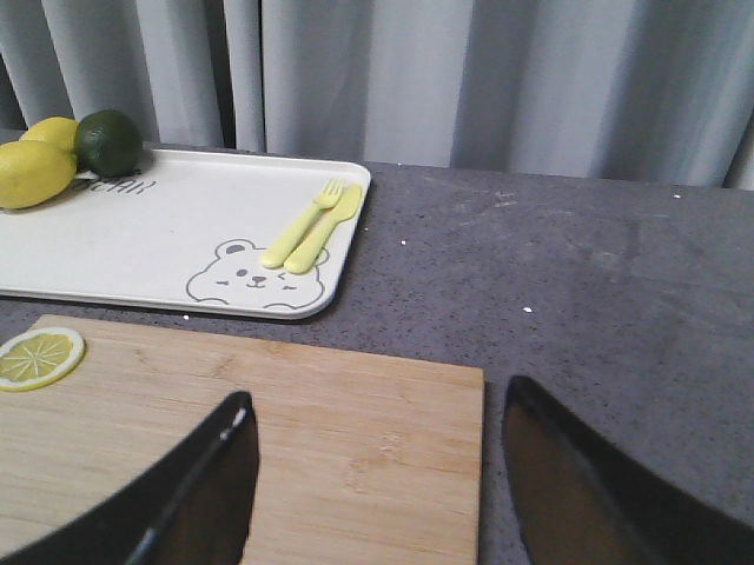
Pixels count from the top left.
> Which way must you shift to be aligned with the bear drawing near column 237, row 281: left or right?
Left, as far as I can tell.
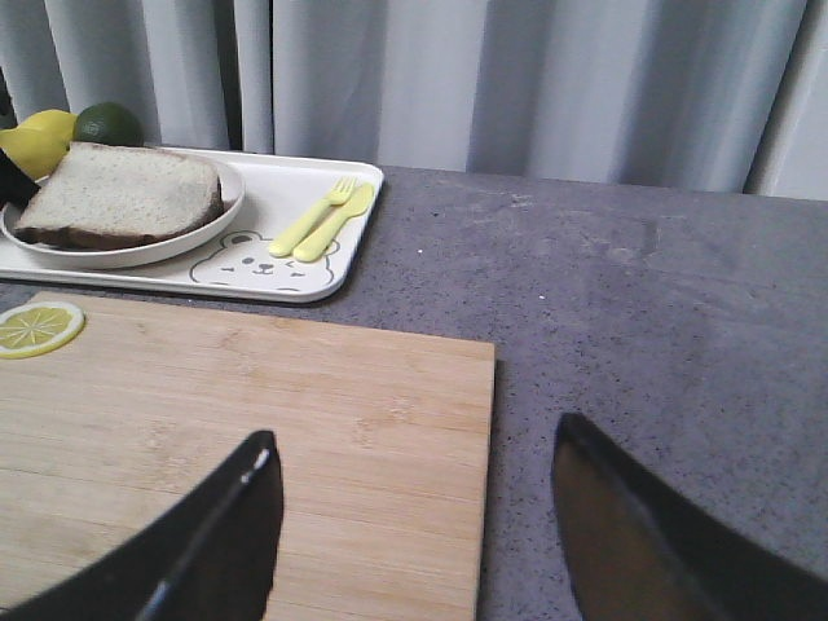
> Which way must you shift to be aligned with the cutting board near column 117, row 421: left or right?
Left, as far as I can tell.
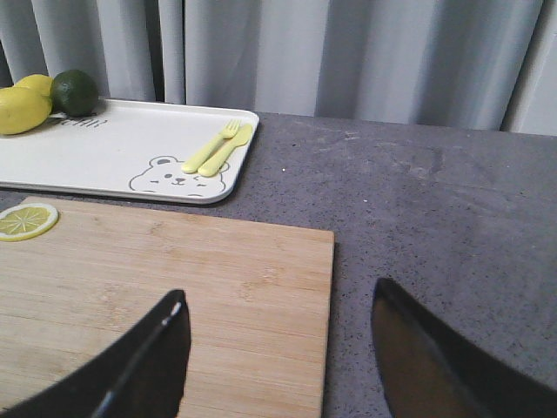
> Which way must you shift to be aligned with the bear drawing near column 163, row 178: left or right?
Left, as far as I can tell.
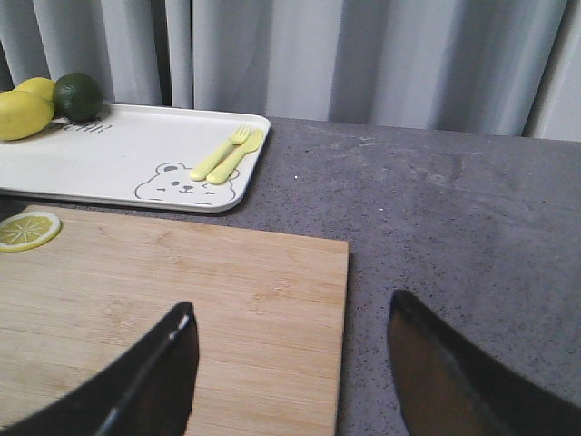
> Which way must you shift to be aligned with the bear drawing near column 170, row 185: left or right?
Left, as far as I can tell.
